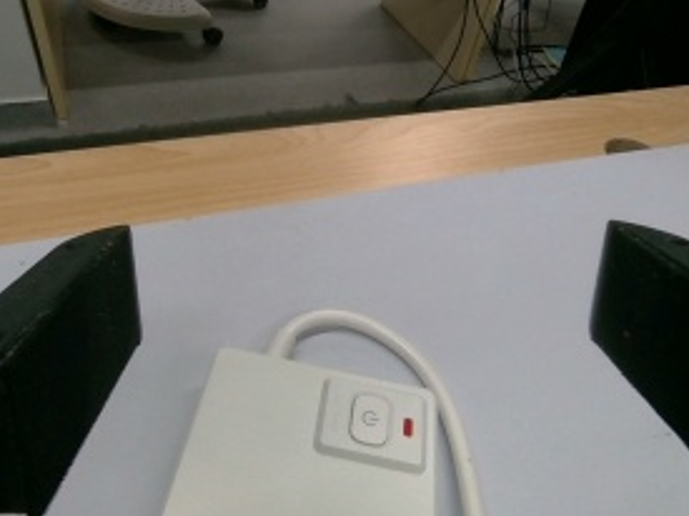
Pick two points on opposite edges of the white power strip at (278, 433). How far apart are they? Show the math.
Actual size ~ 8.5 cm
Opposite edges: (191, 433), (434, 433)
Apparent size = 434 - 191 = 243 px
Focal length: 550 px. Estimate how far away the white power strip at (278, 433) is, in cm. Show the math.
Distance = focal length * actual size / apparent size = 550 * 8.5 / 243 = 19.2 cm
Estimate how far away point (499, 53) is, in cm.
174.2
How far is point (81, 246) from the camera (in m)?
0.090
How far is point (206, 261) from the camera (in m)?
0.271
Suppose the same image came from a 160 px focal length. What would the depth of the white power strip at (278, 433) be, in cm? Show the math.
Distance = focal length * actual size / apparent size = 160 * 8.5 / 243 = 5.6 cm
